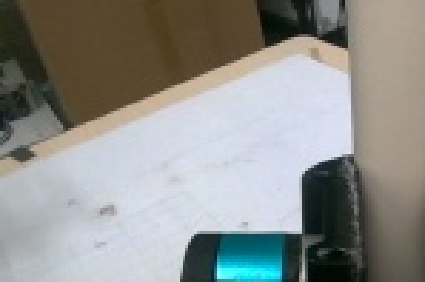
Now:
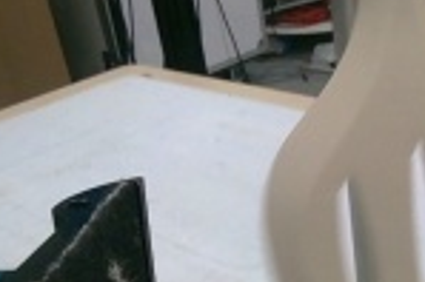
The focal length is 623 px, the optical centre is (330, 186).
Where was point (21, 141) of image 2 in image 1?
[200, 123]
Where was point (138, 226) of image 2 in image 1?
on the gripper
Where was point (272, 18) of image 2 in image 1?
out of view
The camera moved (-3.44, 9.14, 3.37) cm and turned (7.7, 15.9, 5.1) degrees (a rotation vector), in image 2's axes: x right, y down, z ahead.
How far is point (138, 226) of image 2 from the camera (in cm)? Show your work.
In image 1: it moves with the camera, so can't triangulate
Depth ≈ 9.8 cm
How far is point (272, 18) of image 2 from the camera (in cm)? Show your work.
In image 1: out of view, so can't triangulate
Depth ≈ 301.8 cm
